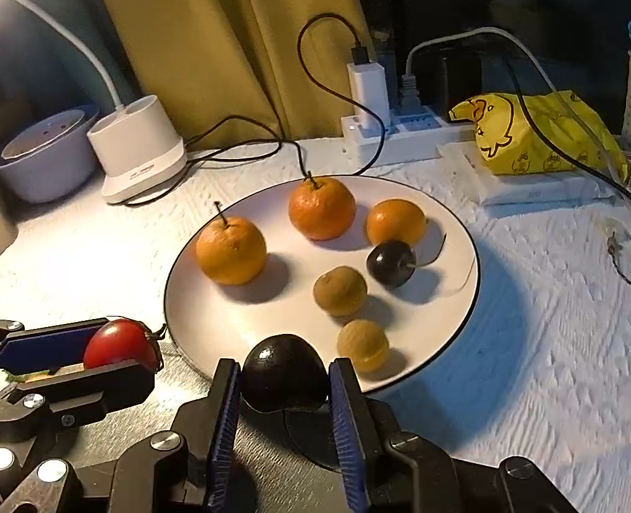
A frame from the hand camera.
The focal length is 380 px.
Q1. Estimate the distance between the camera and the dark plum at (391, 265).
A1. 20.7 centimetres.

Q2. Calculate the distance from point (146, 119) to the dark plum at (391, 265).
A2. My estimate is 31.3 centimetres.

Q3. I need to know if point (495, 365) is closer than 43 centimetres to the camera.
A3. yes

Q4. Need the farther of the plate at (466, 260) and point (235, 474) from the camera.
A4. The plate at (466, 260) is the more distant one.

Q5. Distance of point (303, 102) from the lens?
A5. Depth: 38.2 centimetres.

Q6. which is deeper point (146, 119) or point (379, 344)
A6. Point (146, 119).

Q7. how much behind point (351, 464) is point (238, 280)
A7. That's about 14.9 centimetres.

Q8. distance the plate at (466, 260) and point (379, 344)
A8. Around 7.4 centimetres, point to point.

